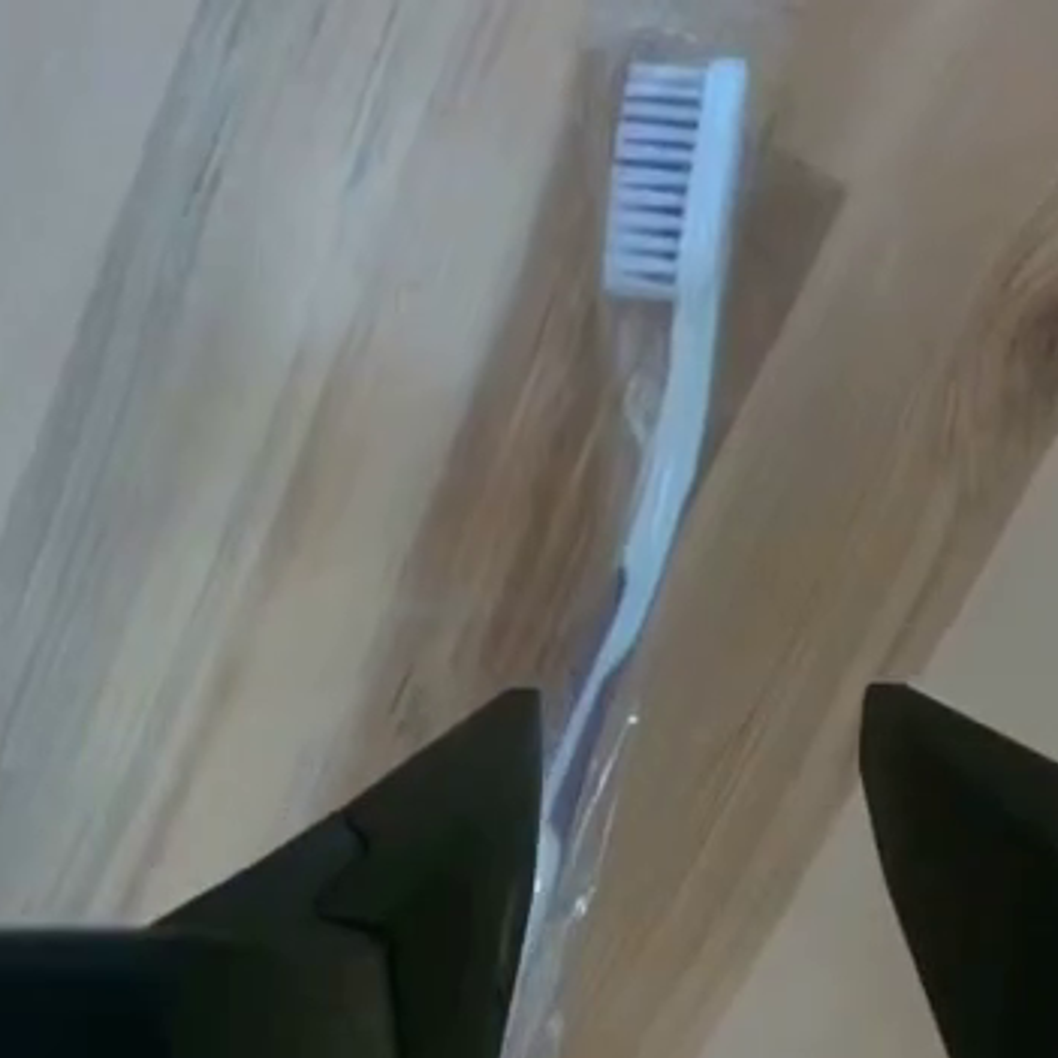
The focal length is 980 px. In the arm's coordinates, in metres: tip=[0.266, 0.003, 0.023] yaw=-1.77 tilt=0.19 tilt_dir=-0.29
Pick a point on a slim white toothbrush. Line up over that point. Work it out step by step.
Slim white toothbrush: at (682, 390)
Spot straight below the gripper: (689, 639)
Gap right in the picture ~ -0.001 m
Gap up in the picture ~ 0.036 m
Picture right, in the arm's axes = (cos(yaw), sin(yaw)) = (cos(-1.77), sin(-1.77)) = (-0.198, -0.980)
Picture up, in the arm's axes = (-sin(yaw), cos(yaw)) = (0.980, -0.198)
Move = gap right * picture right + gap up * picture up = -0.001 * (-0.198, -0.980) + 0.036 * (0.980, -0.198) = (0.035, -0.006) m
Goal = tip + move = (0.266, 0.003) + (0.035, -0.006) = (0.301, -0.003) m
Distance to move = sqrt(0.035**2 + (-0.006)**2) = 0.036 m
Lined up already (within 0.02 m)? 0.036 >= 0.02, so no
